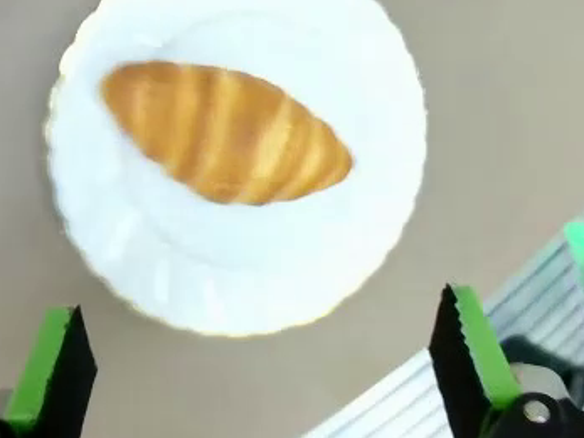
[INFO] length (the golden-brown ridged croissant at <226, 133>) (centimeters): 12.8
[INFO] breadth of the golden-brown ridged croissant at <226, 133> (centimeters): 6.6
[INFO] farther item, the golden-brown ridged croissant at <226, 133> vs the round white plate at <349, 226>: round white plate
